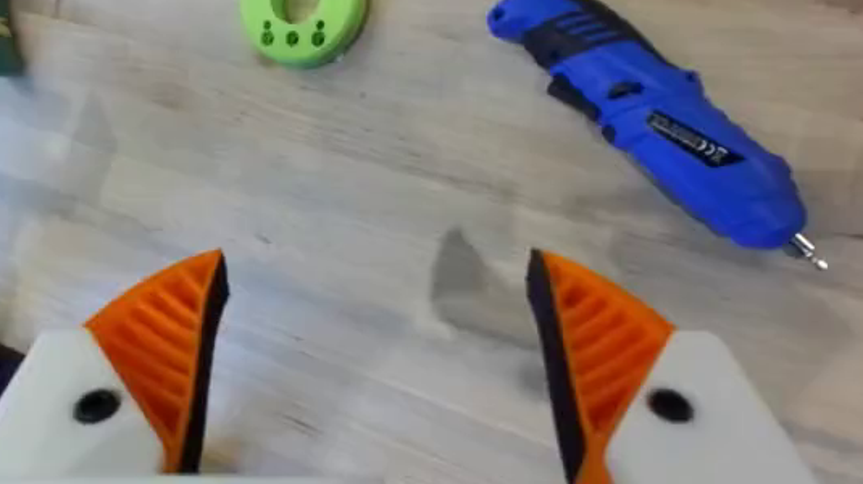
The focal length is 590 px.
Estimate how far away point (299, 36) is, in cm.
39.9
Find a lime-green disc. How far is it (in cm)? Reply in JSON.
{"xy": [302, 44], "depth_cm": 39.6}
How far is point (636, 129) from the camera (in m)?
0.320
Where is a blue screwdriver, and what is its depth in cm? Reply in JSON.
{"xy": [618, 83], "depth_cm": 32.0}
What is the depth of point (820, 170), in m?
0.327
